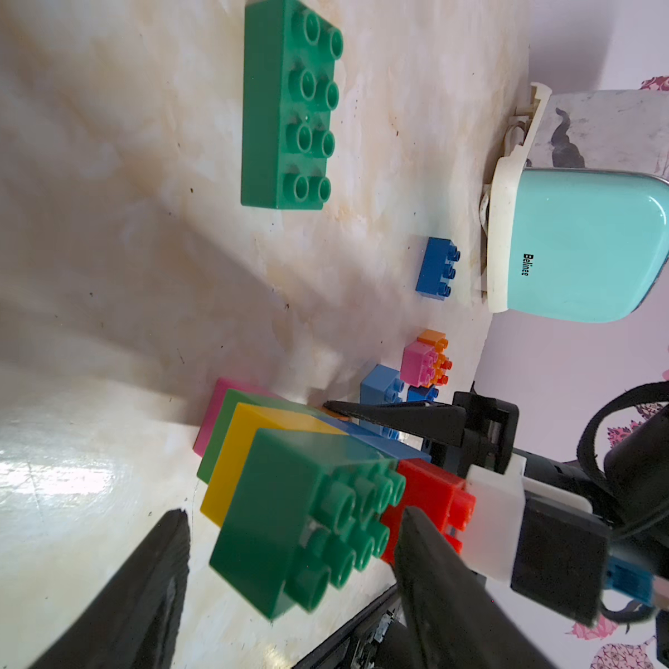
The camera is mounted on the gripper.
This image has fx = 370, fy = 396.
The green end brick @ (294, 45): how far in front of the fingers, along the direction the hand points, in cm?
=> 9 centimeters
Determine, in the wrist camera frame, whether the TCP must shift up or down to point straight at the green end brick @ (294, 45).
=> up
